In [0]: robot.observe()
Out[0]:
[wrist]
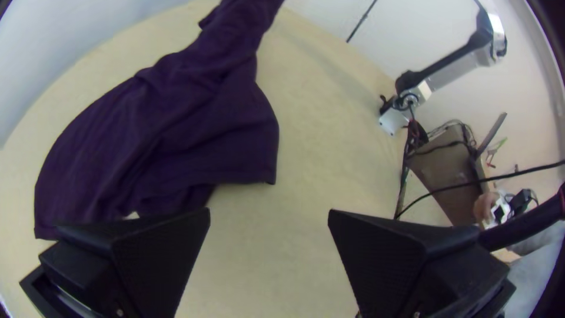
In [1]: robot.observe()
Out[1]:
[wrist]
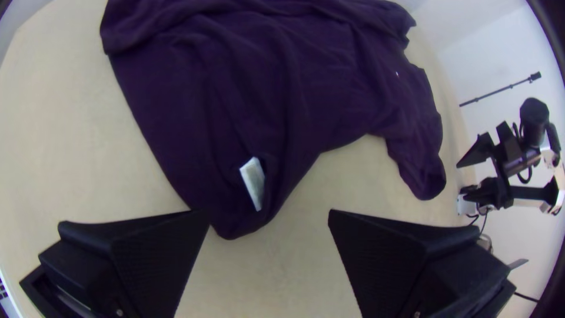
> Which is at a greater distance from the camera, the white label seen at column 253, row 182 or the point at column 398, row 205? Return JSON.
{"result": "point at column 398, row 205"}
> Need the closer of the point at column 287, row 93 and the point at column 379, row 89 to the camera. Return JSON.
{"result": "point at column 287, row 93"}
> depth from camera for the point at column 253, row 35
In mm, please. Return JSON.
{"result_mm": 187}
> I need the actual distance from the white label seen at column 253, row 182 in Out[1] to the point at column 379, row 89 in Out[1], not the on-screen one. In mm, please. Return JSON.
{"result_mm": 226}
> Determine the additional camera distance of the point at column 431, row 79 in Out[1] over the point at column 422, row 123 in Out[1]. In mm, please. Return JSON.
{"result_mm": 87}
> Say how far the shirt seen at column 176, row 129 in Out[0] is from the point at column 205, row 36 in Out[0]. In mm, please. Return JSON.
{"result_mm": 174}
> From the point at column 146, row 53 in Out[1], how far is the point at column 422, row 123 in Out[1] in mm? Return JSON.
{"result_mm": 433}
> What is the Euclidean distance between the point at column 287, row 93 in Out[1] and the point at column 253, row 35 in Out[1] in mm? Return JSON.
{"result_mm": 77}
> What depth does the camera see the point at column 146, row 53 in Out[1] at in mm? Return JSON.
{"result_mm": 154}
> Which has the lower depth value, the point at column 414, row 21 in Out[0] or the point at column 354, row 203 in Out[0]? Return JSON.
{"result": "point at column 354, row 203 in Out[0]"}
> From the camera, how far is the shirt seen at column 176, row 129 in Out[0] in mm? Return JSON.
{"result_mm": 250}
